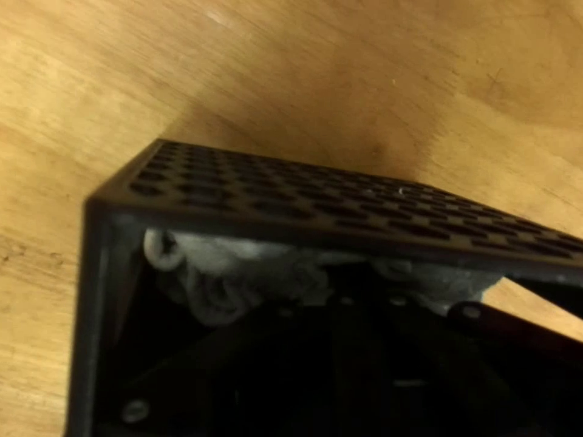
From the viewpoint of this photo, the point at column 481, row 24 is 8 in away.
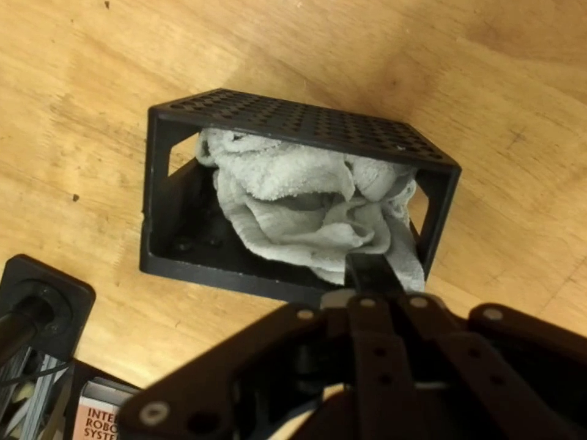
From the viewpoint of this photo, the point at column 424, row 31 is 11 in away.
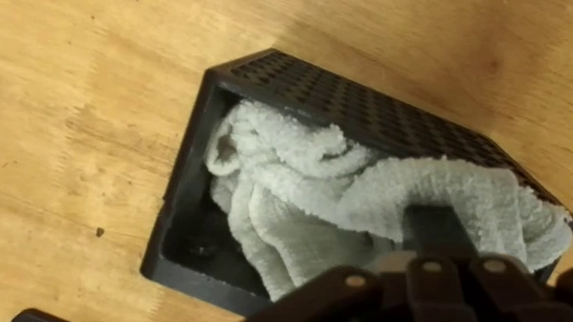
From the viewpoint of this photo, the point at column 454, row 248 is 5 in away.
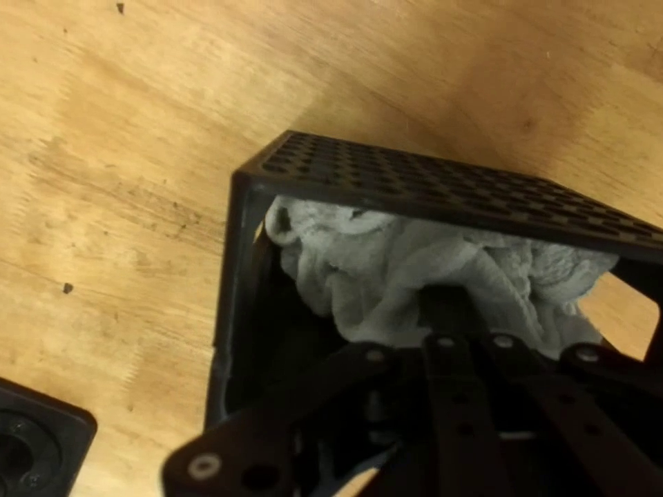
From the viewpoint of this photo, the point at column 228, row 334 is 5 in away.
